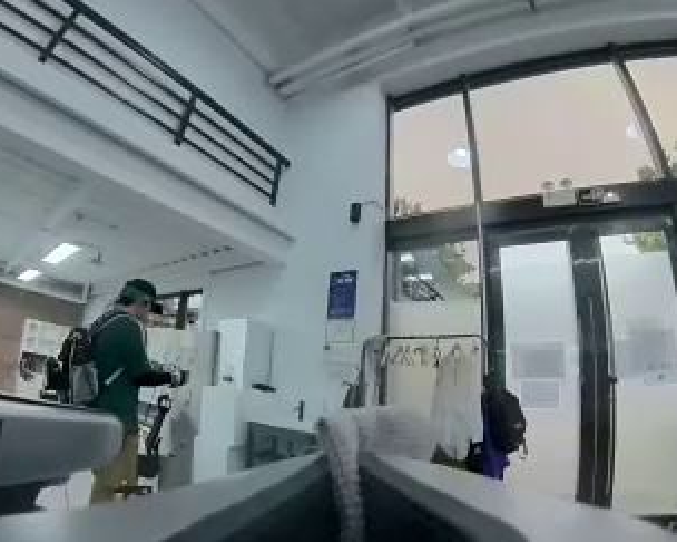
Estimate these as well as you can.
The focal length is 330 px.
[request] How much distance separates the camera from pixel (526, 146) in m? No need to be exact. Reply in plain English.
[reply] Judging by eye, pixel (526, 146) is 2.8 meters from the camera.
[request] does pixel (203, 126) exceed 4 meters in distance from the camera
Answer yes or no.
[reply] No.
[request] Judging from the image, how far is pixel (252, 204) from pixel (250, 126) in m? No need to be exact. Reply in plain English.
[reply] Taking depth into account, pixel (252, 204) and pixel (250, 126) are 1.1 meters apart.
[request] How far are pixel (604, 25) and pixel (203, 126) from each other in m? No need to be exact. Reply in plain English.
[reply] Between pixel (604, 25) and pixel (203, 126), the distance is 4.1 meters.
